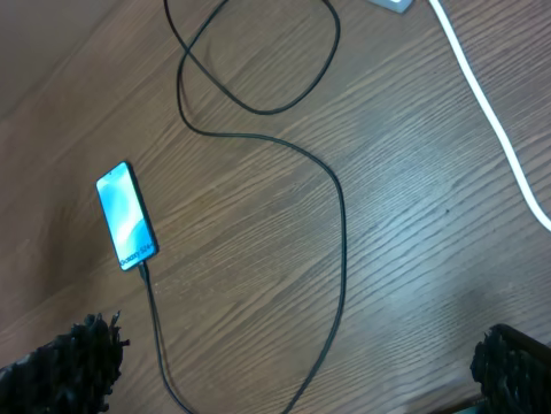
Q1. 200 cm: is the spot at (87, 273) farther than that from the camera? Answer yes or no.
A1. No

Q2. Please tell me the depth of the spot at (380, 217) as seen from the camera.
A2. 41.6 cm

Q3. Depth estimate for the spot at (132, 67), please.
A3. 61.9 cm

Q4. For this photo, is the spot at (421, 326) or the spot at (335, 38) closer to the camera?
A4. The spot at (421, 326)

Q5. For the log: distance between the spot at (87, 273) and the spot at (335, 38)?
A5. 52.3 cm

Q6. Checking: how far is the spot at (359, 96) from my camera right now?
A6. 43.7 cm

